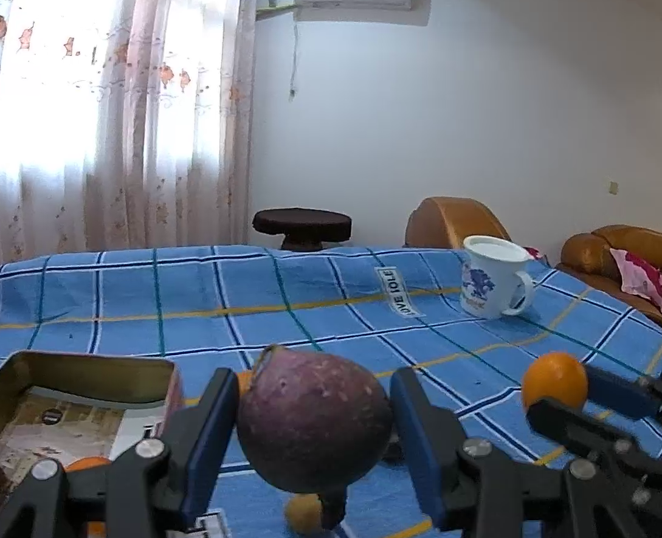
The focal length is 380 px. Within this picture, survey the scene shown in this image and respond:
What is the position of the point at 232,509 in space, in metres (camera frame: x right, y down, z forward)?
(-0.055, 0.137, 0.174)

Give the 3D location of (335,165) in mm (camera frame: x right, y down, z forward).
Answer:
(33, -733, 2554)

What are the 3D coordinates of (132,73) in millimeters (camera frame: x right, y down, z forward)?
(-781, -791, 1181)

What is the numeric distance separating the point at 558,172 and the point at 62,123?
297.9 cm

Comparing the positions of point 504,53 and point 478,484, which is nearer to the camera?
point 478,484

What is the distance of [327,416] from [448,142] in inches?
103.67

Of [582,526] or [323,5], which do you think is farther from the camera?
[323,5]

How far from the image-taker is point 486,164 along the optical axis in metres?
2.42

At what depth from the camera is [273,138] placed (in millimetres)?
2542

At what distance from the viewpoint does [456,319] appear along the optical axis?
1.569ft

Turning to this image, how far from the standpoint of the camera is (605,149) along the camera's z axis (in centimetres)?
223.6

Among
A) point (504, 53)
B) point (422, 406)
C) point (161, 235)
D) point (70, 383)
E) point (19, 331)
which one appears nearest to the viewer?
point (422, 406)

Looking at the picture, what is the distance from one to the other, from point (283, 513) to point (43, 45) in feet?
4.52

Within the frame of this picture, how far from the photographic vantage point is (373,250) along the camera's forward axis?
55.2 centimetres

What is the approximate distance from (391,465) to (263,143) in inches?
102.66

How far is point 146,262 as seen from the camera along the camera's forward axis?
16.78 inches

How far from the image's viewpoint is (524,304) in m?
0.45

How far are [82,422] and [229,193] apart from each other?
2.25 meters

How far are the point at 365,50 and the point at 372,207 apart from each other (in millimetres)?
1152

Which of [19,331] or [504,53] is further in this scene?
[504,53]

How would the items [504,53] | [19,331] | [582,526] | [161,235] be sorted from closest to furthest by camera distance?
1. [582,526]
2. [19,331]
3. [161,235]
4. [504,53]

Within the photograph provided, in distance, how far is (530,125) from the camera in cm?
229.6

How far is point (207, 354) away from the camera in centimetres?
33.7
